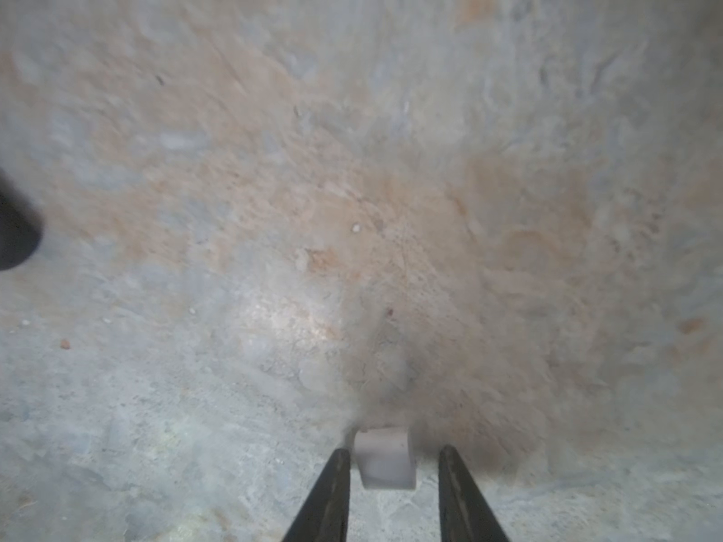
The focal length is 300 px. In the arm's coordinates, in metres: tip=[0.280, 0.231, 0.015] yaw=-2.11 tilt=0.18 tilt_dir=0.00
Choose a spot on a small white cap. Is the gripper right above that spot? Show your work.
Small white cap: at (385, 457)
Spot straight below the gripper: (396, 460)
Gap right in the image ≈ -0.003 m
Gap up in the image ≈ 0.003 m
Image right, in the arm's axes = (cos(yaw), sin(yaw)) = (cos(-2.11), sin(-2.11)) = (-0.513, -0.858)
Image up, in the arm's axes = (-sin(yaw), cos(yaw)) = (0.858, -0.513)
Move = gap right × image right + gap up × image up = -0.003 × (-0.513, -0.858) + 0.003 × (0.858, -0.513) = (0.004, 0.001) m
Goal = tip + move = (0.280, 0.231) + (0.004, 0.001) = (0.284, 0.232) m
Distance to move = √(0.004² + 0.001²) = 0.004 m
Lined up (within 0.02 m)? 0.004 < 0.02, so yes
